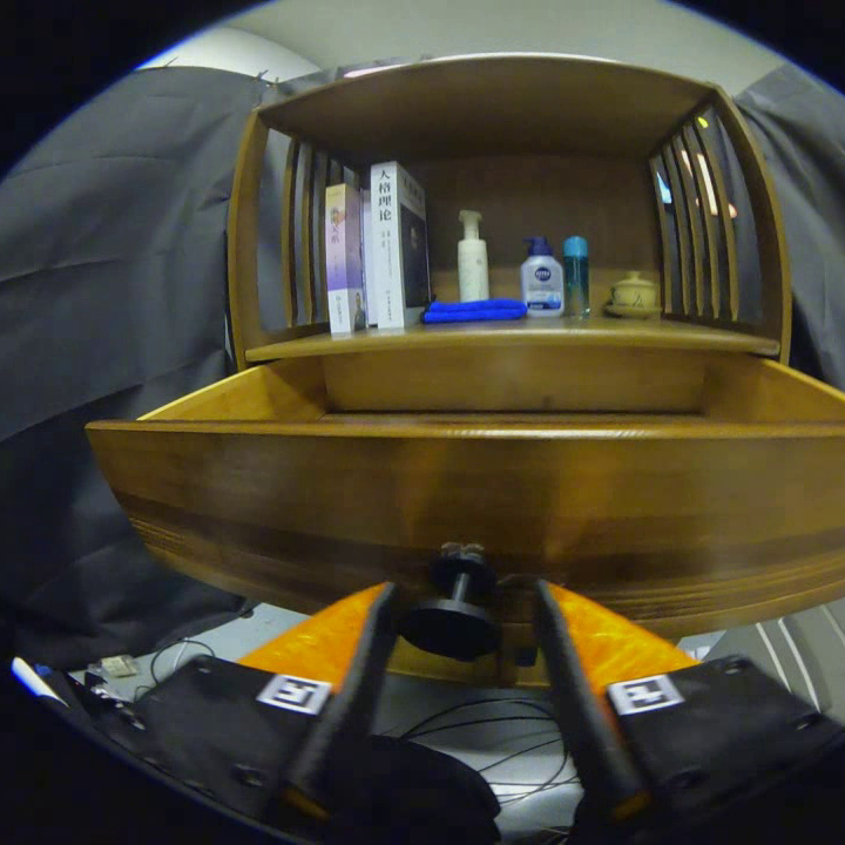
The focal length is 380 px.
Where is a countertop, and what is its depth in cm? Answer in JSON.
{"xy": [712, 340], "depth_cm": 28.9}
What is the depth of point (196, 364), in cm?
73.0
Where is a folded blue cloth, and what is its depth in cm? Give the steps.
Pixel: (474, 310)
Endpoints: (422, 314), (528, 308)
Size in pixels = sqrt((528 - 422)**2 + (314 - 308)**2) = 106 px
Physical size ~ 14.0 cm
Distance = focal length * physical size / size in pixels = 380 * 14.0 / 106 = 50.2 cm
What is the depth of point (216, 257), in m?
0.715
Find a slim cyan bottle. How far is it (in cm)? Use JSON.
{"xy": [576, 276], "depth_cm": 50.8}
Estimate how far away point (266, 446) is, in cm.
14.7
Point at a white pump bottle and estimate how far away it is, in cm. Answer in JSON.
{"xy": [473, 258], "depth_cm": 50.9}
